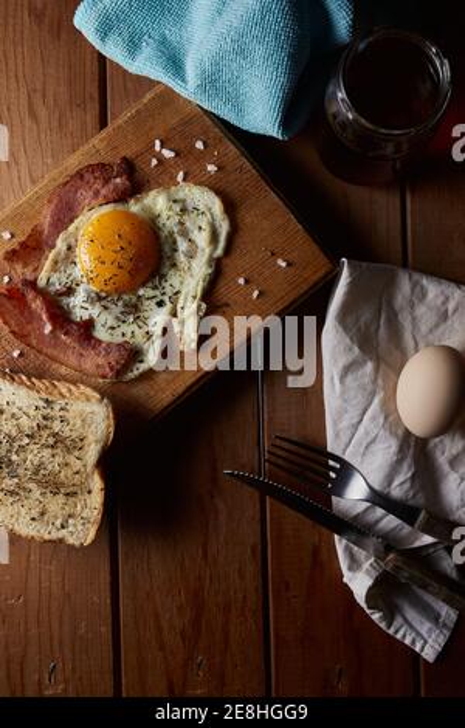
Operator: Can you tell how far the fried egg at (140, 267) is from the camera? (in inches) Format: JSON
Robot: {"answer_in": 29.6}
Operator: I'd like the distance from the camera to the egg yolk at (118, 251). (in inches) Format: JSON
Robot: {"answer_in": 29.4}
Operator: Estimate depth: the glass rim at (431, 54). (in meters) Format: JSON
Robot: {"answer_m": 0.729}
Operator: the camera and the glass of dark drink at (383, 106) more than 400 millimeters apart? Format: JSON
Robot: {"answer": true}
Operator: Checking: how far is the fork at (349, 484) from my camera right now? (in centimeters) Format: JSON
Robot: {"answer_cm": 76.2}
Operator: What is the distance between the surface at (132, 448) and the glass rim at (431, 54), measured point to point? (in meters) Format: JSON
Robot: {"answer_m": 0.294}
